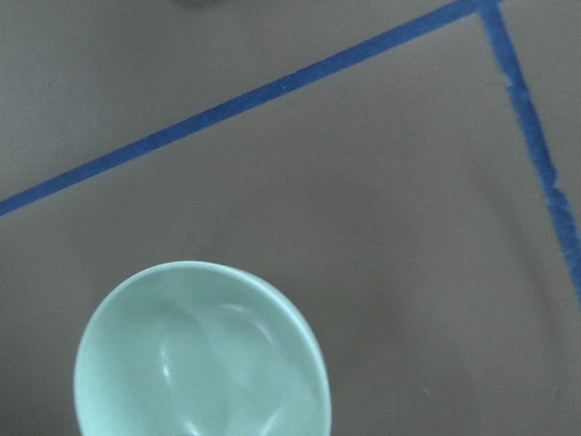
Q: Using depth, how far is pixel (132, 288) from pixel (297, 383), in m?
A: 0.103
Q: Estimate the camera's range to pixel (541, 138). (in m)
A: 0.214
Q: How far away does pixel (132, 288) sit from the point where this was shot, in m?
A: 0.215
